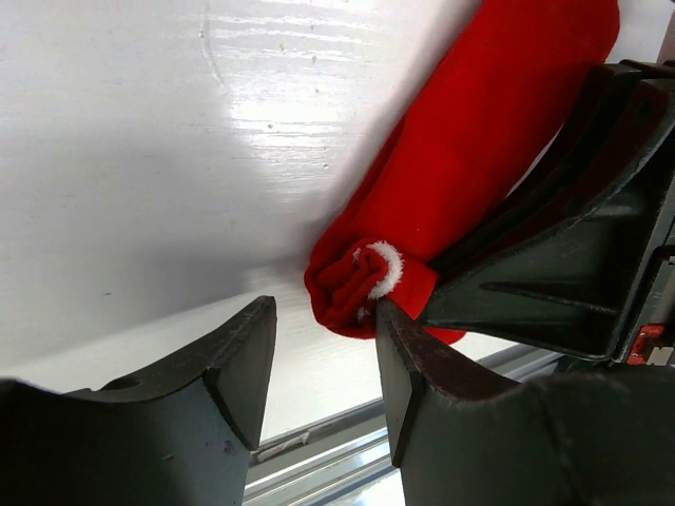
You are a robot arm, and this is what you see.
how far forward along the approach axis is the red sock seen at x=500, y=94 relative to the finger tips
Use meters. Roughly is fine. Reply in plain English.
Roughly 0.06 m ahead of the tips.
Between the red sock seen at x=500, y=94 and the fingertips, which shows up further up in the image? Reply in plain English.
In the image, the red sock seen at x=500, y=94 appears further up.
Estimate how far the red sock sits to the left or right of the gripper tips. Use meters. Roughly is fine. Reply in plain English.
Just about 0.06 m to the right.
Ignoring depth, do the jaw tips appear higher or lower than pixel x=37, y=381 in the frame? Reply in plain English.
In the frame, the jaw tips appear higher than pixel x=37, y=381.
